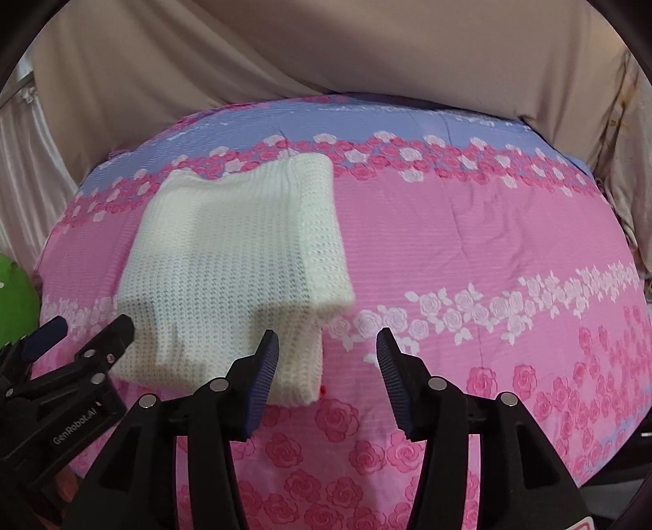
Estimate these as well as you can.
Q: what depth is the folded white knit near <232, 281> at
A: 7.3 inches
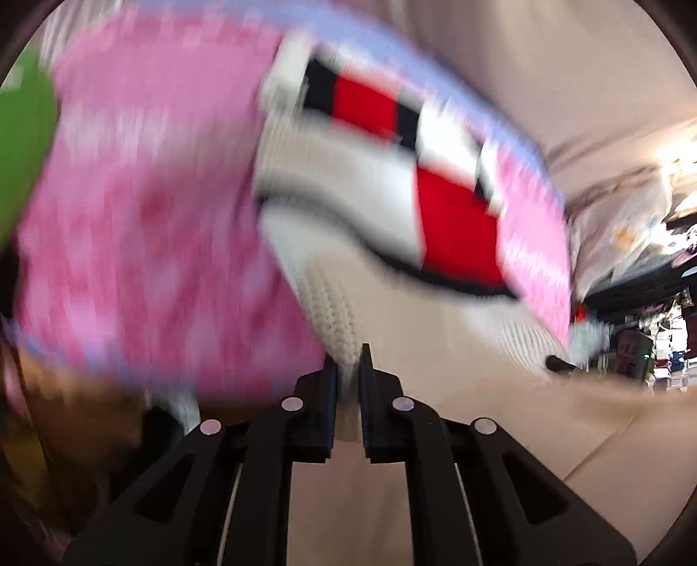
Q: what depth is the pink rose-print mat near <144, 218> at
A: 8.1 inches
